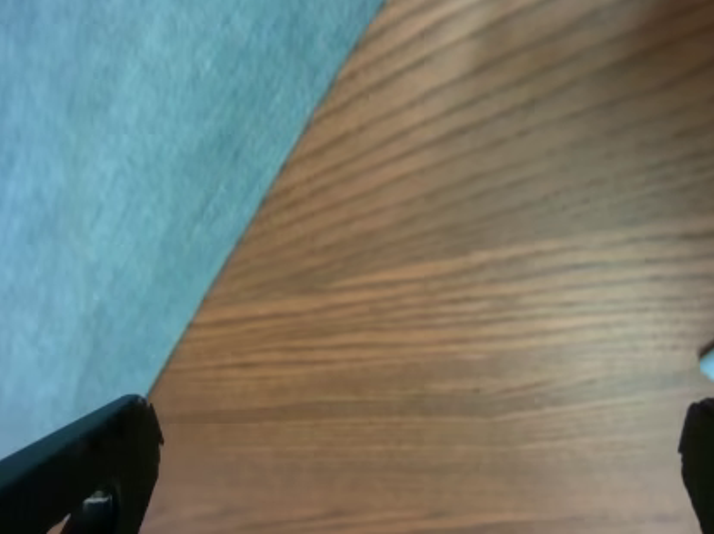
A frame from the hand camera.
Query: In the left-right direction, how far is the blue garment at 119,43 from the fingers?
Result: 5 inches to the left.
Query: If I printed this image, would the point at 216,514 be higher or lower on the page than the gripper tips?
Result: Lower.
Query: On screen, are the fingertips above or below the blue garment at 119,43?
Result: Below.
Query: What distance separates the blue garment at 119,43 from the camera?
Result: Approx. 10 inches.
